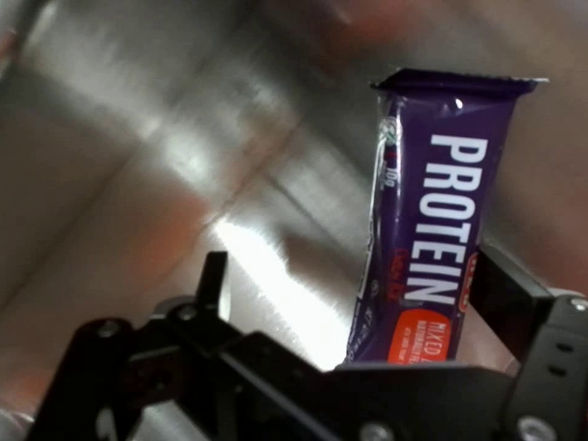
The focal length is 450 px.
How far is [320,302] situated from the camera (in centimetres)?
18.2

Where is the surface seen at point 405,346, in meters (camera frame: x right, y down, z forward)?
(0.036, 0.042, 0.151)

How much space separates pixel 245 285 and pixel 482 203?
0.094 metres

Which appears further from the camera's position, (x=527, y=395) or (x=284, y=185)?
(x=284, y=185)

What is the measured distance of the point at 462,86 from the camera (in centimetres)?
12.8

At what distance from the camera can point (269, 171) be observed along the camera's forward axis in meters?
0.174

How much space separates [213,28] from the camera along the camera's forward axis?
15.6 centimetres

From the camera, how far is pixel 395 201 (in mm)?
140

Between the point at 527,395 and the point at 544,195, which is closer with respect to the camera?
the point at 527,395

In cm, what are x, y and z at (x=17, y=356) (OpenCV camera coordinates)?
(-11.6, 5.7, 18.1)

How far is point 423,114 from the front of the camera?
0.429 feet

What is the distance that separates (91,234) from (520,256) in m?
0.162

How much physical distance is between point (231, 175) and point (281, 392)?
107 mm

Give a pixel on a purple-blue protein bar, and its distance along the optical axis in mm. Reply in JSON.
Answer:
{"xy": [436, 202], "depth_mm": 138}

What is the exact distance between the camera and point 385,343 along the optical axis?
0.152m

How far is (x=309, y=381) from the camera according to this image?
8.5 centimetres

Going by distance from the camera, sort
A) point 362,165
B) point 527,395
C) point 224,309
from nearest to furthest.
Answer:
point 527,395 → point 224,309 → point 362,165

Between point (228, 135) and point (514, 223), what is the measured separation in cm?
10.8
